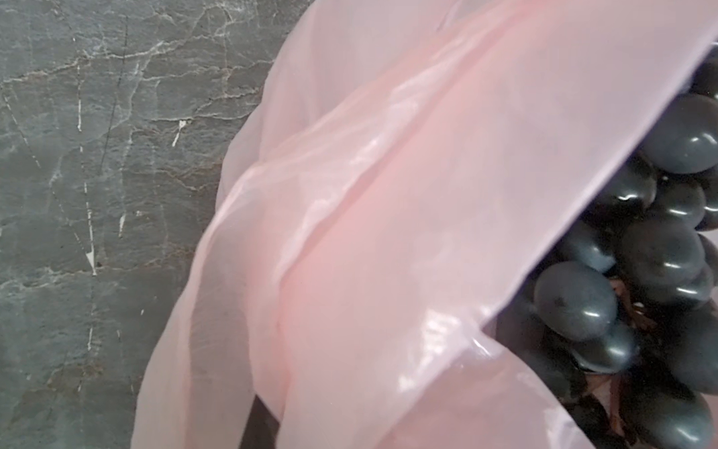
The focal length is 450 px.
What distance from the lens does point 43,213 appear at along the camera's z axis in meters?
0.121

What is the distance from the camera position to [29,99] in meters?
0.121

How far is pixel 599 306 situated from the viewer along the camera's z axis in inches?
5.32

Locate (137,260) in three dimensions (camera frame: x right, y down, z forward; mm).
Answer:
(-66, 10, 129)

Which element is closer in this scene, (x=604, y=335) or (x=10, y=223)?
(x=10, y=223)

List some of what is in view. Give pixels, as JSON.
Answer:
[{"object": "plastic bag", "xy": [447, 201]}]

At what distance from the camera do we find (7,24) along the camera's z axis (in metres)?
0.120

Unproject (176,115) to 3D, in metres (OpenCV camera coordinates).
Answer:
(-0.059, -0.033, 0.135)

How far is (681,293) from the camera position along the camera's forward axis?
0.138 meters

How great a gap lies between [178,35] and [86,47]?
0.029 m

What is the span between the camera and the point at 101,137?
0.127m

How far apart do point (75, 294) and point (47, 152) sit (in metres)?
0.041

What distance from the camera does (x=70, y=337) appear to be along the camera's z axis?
122mm

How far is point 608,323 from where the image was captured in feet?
0.454

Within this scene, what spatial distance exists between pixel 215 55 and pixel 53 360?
0.098 metres
